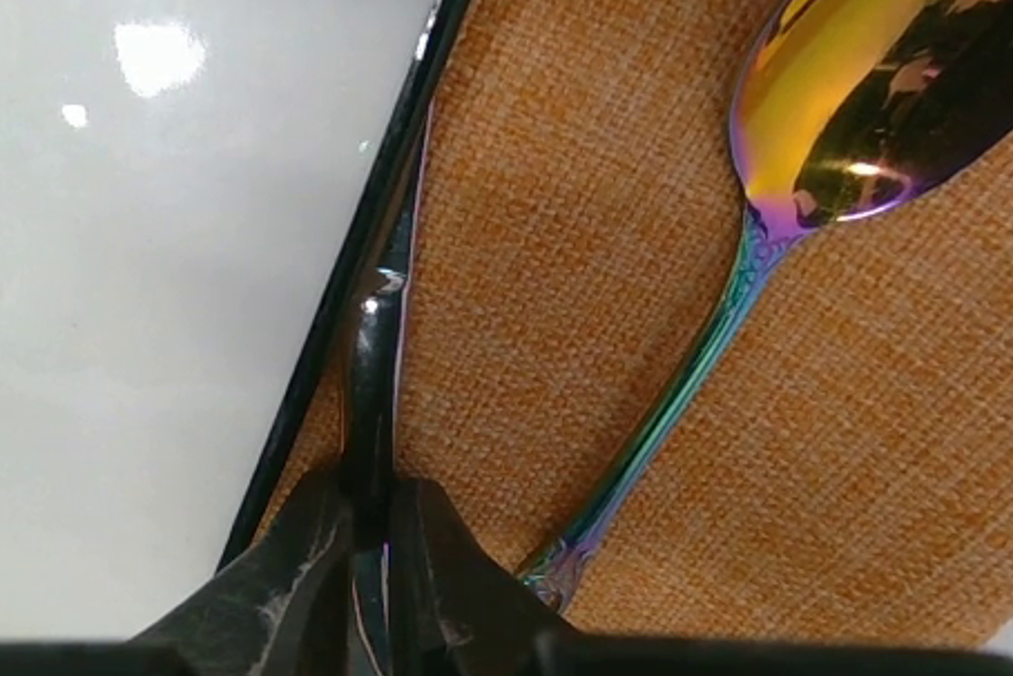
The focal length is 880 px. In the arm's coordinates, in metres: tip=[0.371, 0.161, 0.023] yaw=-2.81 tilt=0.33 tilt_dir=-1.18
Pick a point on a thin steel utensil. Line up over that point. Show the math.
Thin steel utensil: pixel (375, 333)
Going straight down, the gripper lands at: (372, 493)
Gap right in the image ≈ 0.001 m
Gap up in the image ≈ 0.034 m
Image right, in the arm's axes = (cos(yaw), sin(yaw)) = (cos(-2.81), sin(-2.81)) = (-0.946, -0.326)
Image up, in the arm's axes = (-sin(yaw), cos(yaw)) = (0.326, -0.946)
Move = gap right × image right + gap up × image up = 0.001 × (-0.946, -0.326) + 0.034 × (0.326, -0.946) = (0.010, -0.032) m
Target = tip + move = (0.371, 0.161) + (0.010, -0.032) = (0.381, 0.129) m
Length of the move = √(0.010² + (-0.032)²) = 0.034 m
Lined up before moving (within 0.02 m)? 0.034 ≥ 0.02, so no
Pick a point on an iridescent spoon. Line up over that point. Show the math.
Iridescent spoon: pixel (884, 56)
Going straight down, the gripper lands at: (372, 493)
Gap right in the image ≈ 0.060 m
Gap up in the image ≈ 0.075 m
Image right, in the arm's axes = (cos(yaw), sin(yaw)) = (cos(-2.81), sin(-2.81)) = (-0.946, -0.326)
Image up, in the arm's axes = (-sin(yaw), cos(yaw)) = (0.326, -0.946)
Move = gap right × image right + gap up × image up = 0.060 × (-0.946, -0.326) + 0.075 × (0.326, -0.946) = (-0.032, -0.091) m
Target = tip + move = (0.371, 0.161) + (-0.032, -0.091) = (0.339, 0.070) m
Length of the move = √((-0.032)² + (-0.091)²) = 0.096 m
Lined up before moving (within 0.02 m)? 0.096 ≥ 0.02, so no
